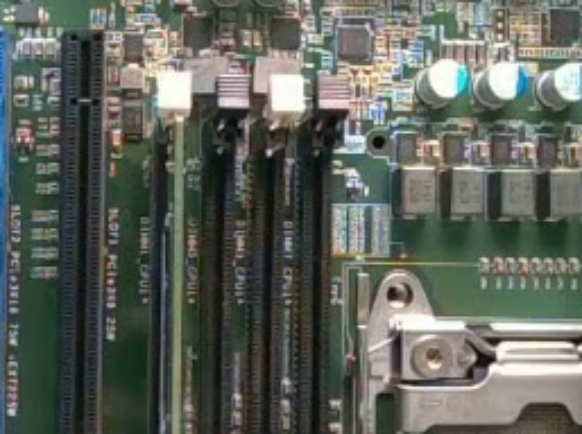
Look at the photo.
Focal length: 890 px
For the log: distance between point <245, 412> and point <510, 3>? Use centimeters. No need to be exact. They're about 11 cm apart.
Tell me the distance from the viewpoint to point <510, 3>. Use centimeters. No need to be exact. Close to 21 cm.
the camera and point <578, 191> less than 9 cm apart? No
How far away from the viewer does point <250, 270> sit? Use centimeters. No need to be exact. Its depth is about 19 cm.
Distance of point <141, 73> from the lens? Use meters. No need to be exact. Approximately 0.19 m.
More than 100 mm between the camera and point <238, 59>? Yes
